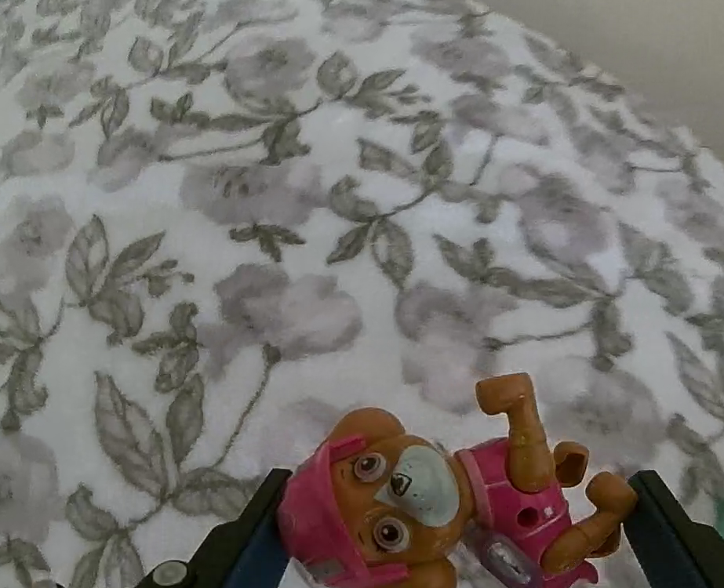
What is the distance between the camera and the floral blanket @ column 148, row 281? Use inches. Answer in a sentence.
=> The floral blanket @ column 148, row 281 sits 9 in from the camera.
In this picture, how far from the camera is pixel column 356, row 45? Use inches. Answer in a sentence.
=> The camera is separated from pixel column 356, row 45 by 13 in.
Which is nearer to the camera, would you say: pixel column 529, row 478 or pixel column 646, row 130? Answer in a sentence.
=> Measured from the camera, the closer of pixel column 529, row 478 and pixel column 646, row 130 is pixel column 529, row 478.
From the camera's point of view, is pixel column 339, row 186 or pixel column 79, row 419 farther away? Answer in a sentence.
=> Between pixel column 79, row 419 and pixel column 339, row 186, the one lying at greater depth is pixel column 339, row 186.
